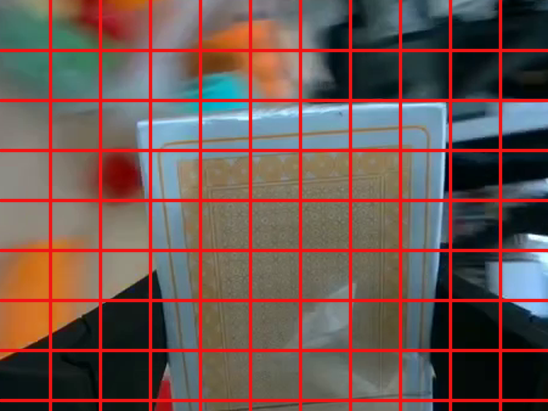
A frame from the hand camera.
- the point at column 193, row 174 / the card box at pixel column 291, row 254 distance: 2.8 centimeters
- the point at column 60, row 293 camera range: 23.1 centimeters
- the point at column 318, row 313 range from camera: 9.2 centimeters
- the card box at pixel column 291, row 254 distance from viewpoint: 8.8 centimeters
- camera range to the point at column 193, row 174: 8.2 centimeters
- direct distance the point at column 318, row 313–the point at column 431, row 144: 4.5 centimeters
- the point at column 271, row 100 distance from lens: 37.6 centimeters
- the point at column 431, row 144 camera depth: 8.5 centimeters
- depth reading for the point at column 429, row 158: 8.5 centimeters
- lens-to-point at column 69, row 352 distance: 6.0 centimeters
